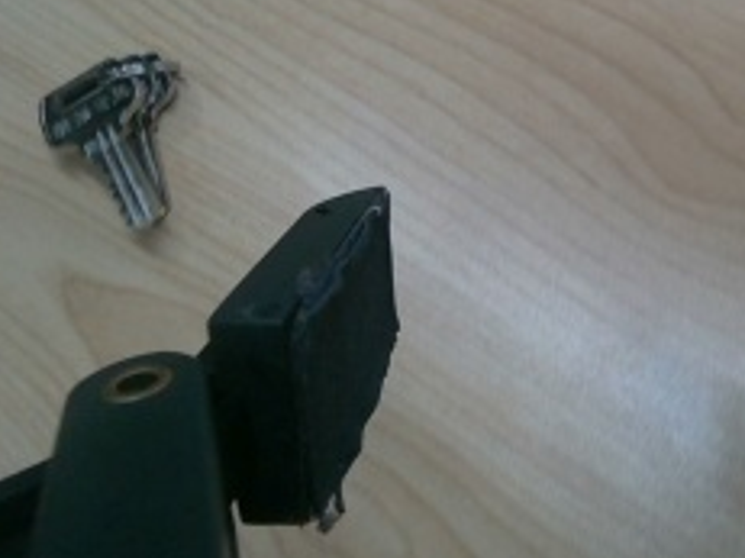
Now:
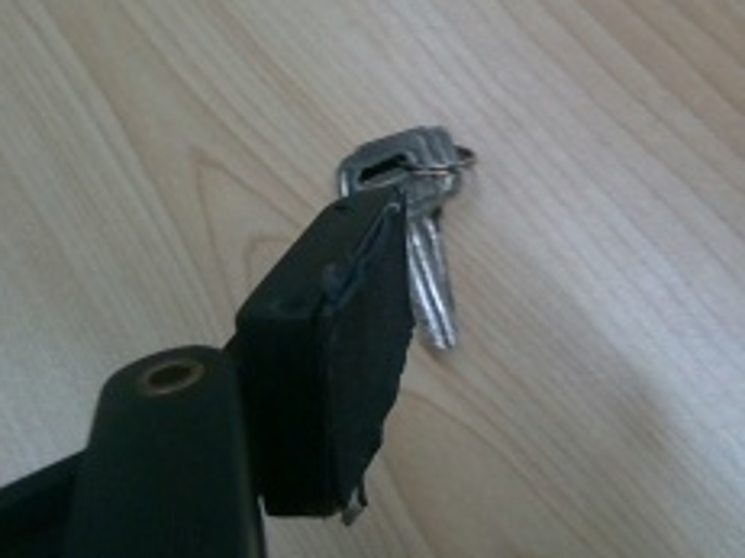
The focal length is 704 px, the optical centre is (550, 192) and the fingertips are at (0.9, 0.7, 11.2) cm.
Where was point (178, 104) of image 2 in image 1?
out of view
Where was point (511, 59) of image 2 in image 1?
out of view
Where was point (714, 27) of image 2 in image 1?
out of view
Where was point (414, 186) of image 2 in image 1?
[112, 97]
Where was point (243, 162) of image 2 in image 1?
out of view
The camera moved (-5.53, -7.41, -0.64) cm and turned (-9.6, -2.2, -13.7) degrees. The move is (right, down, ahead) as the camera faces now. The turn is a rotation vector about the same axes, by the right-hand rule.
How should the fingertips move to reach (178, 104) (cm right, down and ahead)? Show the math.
Match in image 1: out of view, so can't triangulate
Depth by eye: about 19.1 cm
Right of the camera = (x - centre x) * depth / focal length = (178 - 550) * 19.1 / 704 = -10.1 cm
Down from the camera = (y - centre y) * depth / focal length = (104 - 192) * 19.1 / 704 = -2.4 cm
From the fingertips = (right, down, depth) - fingertips = (-10.1, -2.4, 19.1) - (0.9, 0.7, 11.2) = (-11.0, -3.1, 7.9) cm
Between the fingers? no
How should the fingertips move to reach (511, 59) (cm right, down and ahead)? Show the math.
Match in image 1: out of view, so can't triangulate
Depth by eye: about 19.9 cm
Right of the camera = (x - centre x) * depth / focal length = (511 - 550) * 19.9 / 704 = -1.1 cm
Down from the camera = (y - centre y) * depth / focal length = (59 - 192) * 19.9 / 704 = -3.8 cm
From the fingertips = (right, down, depth) - fingertips = (-1.1, -3.8, 19.9) - (0.9, 0.7, 11.2) = (-2.0, -4.5, 8.7) cm
Between the fingers? no
